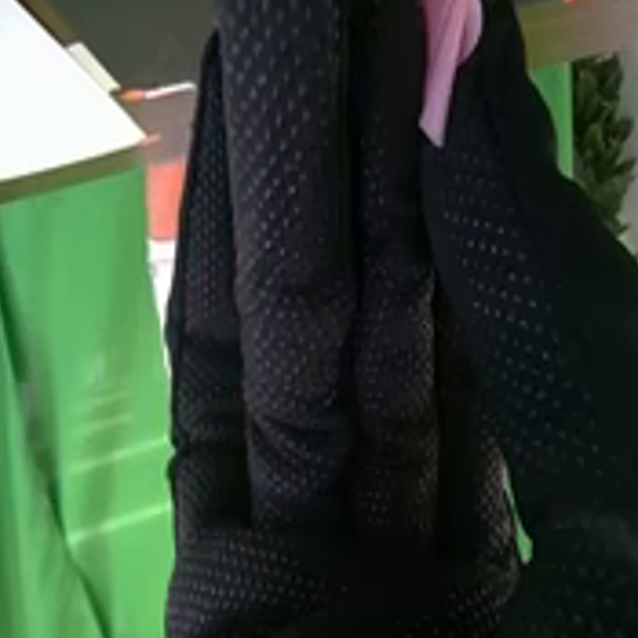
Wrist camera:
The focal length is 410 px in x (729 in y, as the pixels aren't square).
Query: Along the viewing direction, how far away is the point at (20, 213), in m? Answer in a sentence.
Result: The point at (20, 213) has a depth from the camera of 1.085 metres.
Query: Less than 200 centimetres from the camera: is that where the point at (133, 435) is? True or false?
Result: True.
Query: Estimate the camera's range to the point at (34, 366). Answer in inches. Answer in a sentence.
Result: In this image, the depth of the point at (34, 366) is roughly 45.4 inches.
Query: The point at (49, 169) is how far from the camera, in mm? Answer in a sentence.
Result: The point at (49, 169) has a depth from the camera of 283 millimetres.
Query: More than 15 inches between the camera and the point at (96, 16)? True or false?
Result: False.
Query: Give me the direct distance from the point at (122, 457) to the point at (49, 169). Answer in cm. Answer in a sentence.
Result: The distance separating the point at (122, 457) and the point at (49, 169) is roughly 100.8 centimetres.
